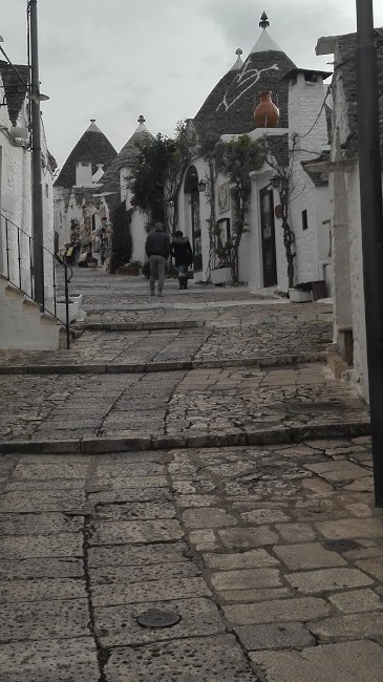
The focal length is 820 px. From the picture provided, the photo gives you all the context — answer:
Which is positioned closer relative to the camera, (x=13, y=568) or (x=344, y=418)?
(x=13, y=568)

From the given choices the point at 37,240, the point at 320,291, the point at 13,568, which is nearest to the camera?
the point at 13,568

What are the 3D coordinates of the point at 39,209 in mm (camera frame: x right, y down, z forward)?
(-2260, -1960, 12065)

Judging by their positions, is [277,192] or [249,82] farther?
[249,82]

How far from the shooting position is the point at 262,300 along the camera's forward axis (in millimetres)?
17572

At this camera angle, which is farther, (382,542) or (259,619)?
(382,542)

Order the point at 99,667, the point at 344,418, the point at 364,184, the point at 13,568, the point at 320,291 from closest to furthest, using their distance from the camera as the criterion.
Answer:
the point at 99,667
the point at 13,568
the point at 364,184
the point at 344,418
the point at 320,291

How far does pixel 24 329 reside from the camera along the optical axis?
1221cm

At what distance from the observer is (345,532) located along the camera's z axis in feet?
16.1

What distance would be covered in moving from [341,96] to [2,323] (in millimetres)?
5969

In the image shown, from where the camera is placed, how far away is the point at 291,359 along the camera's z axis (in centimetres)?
1039

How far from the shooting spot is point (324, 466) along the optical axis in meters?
6.37

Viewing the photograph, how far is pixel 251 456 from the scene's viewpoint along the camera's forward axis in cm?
666

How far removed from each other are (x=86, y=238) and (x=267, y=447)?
33629mm

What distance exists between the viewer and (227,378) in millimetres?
9644

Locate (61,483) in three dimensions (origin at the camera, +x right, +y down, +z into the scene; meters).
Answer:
(-0.95, 1.04, 6.04)

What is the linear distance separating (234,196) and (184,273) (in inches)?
99.3

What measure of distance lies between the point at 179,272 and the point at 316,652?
60.9ft

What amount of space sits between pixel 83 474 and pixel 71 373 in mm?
4407

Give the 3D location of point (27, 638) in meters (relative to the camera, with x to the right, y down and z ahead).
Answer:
(-0.71, 1.28, 3.59)

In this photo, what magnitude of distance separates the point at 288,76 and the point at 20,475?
15.2 meters

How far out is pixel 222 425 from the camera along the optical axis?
24.3 ft

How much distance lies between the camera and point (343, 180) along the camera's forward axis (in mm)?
9543
